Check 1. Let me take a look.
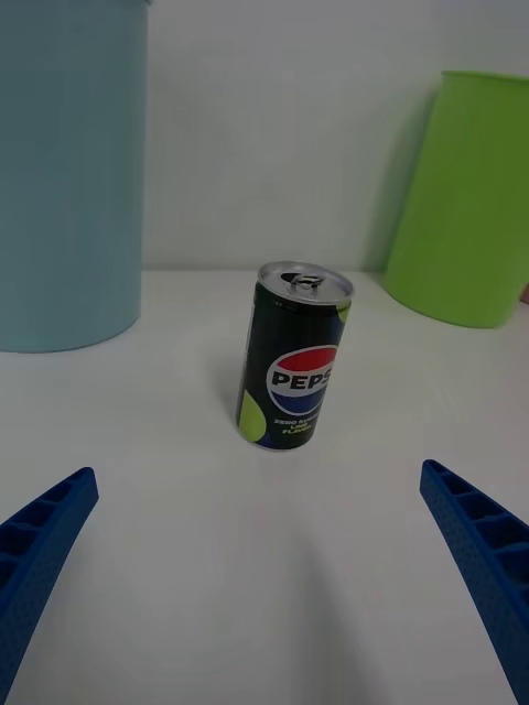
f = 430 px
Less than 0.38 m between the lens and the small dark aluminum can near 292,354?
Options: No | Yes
Yes
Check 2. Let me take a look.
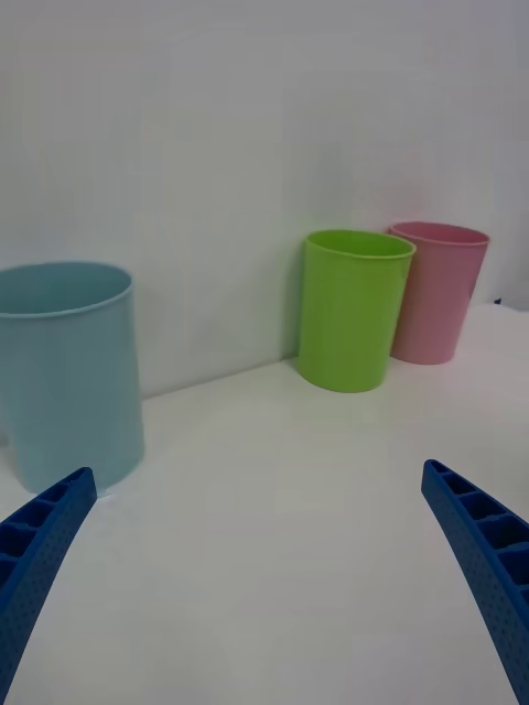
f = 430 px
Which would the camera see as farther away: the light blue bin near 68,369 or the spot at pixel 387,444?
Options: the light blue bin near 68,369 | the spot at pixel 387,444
the spot at pixel 387,444
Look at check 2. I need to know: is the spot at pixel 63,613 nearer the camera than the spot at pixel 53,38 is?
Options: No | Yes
Yes
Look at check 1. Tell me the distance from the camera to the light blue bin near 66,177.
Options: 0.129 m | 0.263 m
0.263 m
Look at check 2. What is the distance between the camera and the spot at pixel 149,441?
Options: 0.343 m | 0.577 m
0.577 m
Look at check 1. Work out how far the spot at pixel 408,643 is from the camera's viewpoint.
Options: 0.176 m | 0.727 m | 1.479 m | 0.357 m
0.176 m
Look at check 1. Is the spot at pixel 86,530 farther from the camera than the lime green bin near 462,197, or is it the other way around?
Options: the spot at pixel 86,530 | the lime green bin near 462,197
the lime green bin near 462,197
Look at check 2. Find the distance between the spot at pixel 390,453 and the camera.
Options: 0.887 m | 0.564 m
0.564 m
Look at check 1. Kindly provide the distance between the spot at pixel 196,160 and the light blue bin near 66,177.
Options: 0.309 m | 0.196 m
0.196 m
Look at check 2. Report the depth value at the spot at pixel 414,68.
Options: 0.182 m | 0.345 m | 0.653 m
0.653 m
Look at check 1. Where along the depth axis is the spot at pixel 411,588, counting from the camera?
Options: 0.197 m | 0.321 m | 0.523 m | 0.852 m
0.197 m
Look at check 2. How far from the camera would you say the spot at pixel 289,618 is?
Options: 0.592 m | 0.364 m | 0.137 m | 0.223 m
0.364 m
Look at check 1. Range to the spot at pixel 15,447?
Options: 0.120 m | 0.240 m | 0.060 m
0.240 m
